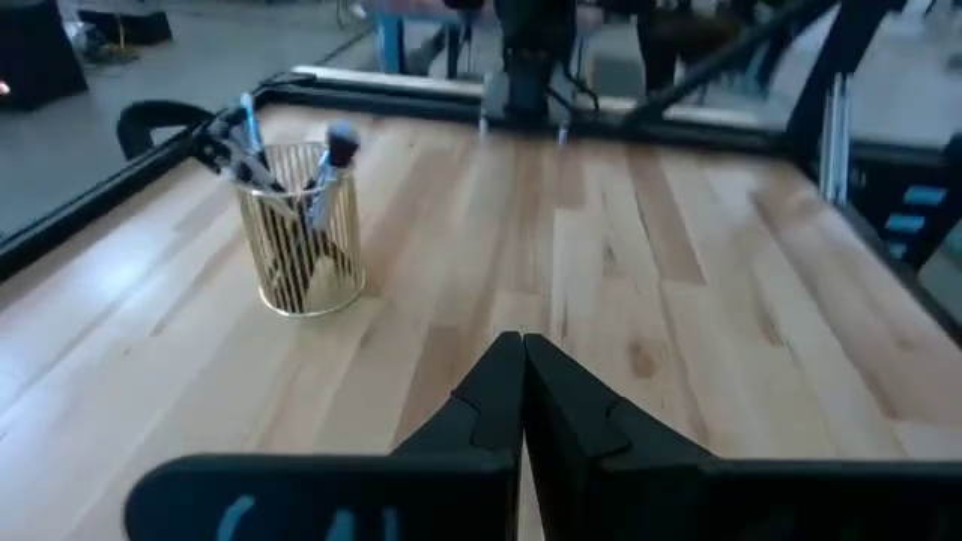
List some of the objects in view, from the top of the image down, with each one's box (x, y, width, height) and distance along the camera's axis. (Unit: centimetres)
1. makeup brush: [284, 122, 75, 173], 31.0 cm
2. gold wire cup: [234, 143, 131, 174], 32.5 cm

